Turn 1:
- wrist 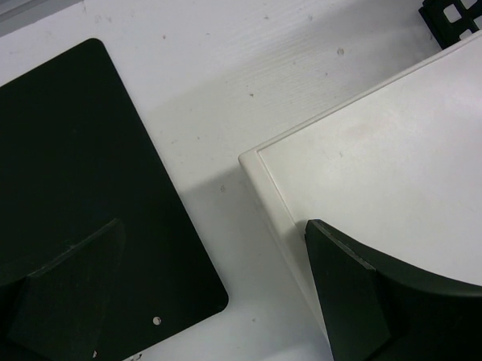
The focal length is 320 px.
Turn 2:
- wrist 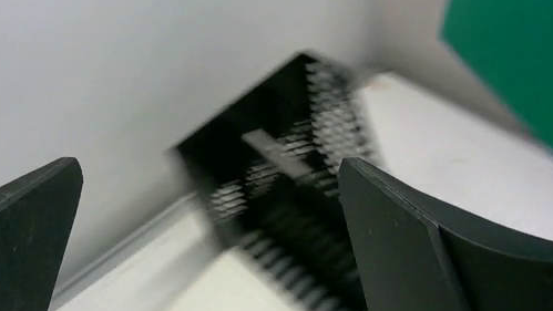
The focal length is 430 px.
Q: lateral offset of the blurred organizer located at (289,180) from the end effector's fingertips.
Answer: 79 mm to the right.
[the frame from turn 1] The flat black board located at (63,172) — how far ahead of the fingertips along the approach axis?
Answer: Approx. 132 mm.
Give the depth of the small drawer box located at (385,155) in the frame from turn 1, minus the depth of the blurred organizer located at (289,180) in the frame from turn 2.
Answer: -350 mm.
